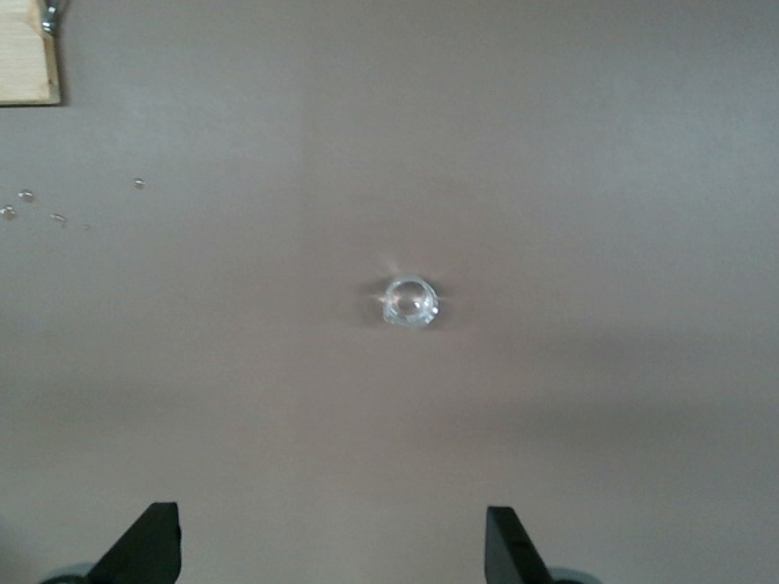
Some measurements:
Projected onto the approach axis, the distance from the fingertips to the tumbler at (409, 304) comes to 38.5cm.
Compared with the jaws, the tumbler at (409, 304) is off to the right.
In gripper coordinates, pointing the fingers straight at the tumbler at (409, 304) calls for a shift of 5.3cm right and 3.8cm up.
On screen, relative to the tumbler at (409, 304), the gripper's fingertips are lower.
